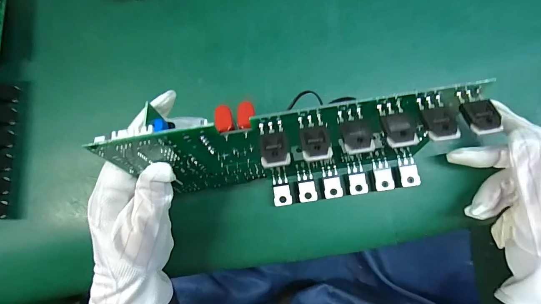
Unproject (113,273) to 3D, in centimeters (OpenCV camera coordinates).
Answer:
(-11.6, 9.0, 22.1)

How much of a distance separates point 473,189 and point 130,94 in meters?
0.329

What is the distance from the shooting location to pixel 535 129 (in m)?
0.225

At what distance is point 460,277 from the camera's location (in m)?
0.342

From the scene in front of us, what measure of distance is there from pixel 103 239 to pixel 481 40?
0.369 m

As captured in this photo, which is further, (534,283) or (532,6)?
(532,6)

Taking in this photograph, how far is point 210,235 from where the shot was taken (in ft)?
0.927

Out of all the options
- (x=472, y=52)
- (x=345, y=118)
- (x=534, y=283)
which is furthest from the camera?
(x=472, y=52)

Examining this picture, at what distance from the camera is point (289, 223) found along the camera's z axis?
27.9 centimetres

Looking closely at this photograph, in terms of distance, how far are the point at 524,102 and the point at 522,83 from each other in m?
0.019

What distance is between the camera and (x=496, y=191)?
0.809 feet

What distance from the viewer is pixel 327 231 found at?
0.908 ft

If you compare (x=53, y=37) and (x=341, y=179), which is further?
(x=53, y=37)

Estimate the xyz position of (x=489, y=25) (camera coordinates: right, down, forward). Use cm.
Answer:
(20.9, -12.1, 28.5)

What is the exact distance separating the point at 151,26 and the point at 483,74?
12.78 inches

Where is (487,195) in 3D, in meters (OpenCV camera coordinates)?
(0.178, 0.036, 0.245)

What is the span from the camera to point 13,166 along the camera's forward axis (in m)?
0.296

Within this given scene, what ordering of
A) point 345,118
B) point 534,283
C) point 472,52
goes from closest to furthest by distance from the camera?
point 345,118 → point 534,283 → point 472,52

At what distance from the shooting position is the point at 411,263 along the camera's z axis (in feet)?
1.121

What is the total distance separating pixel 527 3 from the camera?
0.284 m

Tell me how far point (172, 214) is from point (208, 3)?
8.32 inches

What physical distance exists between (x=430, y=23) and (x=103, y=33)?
327 millimetres

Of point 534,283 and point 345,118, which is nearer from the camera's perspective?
point 345,118
